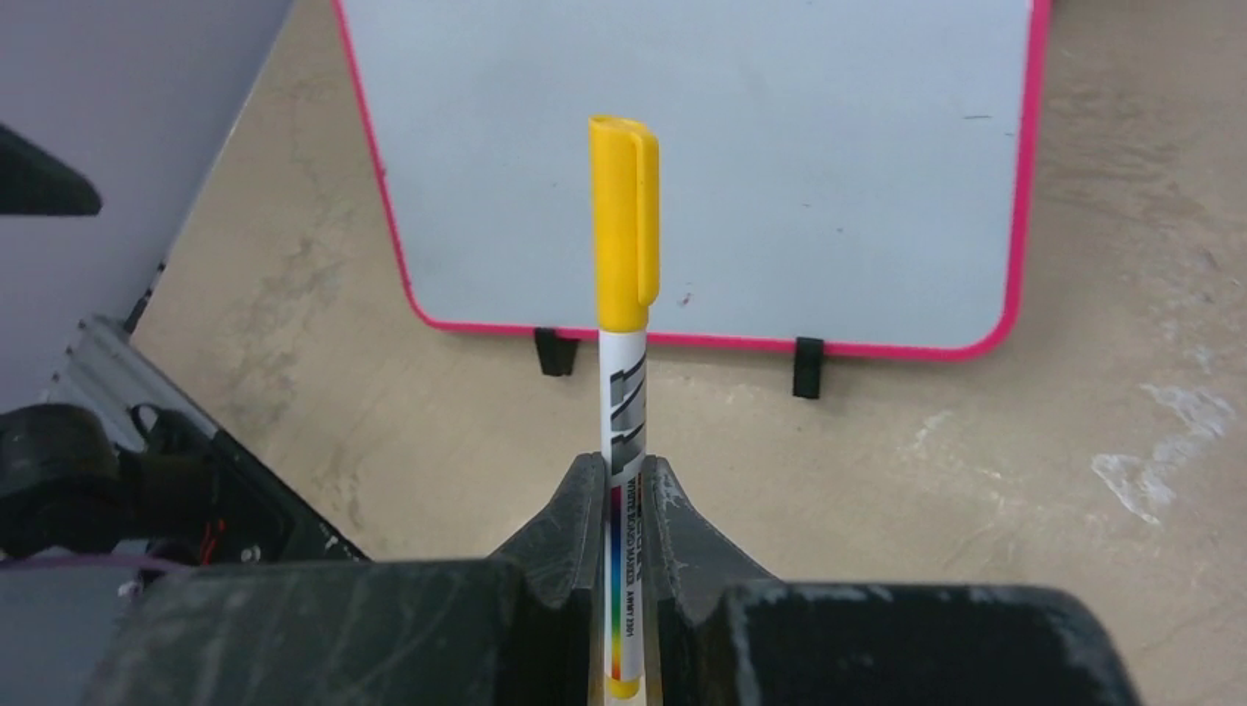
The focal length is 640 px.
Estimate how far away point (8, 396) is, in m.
0.62
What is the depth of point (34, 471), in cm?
38.0
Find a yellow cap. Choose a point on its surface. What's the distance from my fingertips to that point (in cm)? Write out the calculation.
Where the fingertips would meet: at (627, 475), depth ≈ 14.8 cm
Yellow cap: at (621, 138), depth ≈ 11.6 cm
Ahead = object depth - fingertip depth = 11.6 - 14.8 = -3.2 cm
Right of the fingertips ≈ -0.1 cm
Down from the fingertips ≈ -6.7 cm
Straight-line distance = sqrt(ahead^2 + right^2 + down^2) = sqrt((-3.2)^2 + (-0.1)^2 + (-6.7)^2) = 7.4 cm
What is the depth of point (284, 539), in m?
0.46
